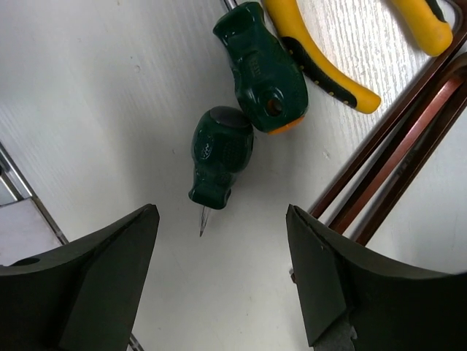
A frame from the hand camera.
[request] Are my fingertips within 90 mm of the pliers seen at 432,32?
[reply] No
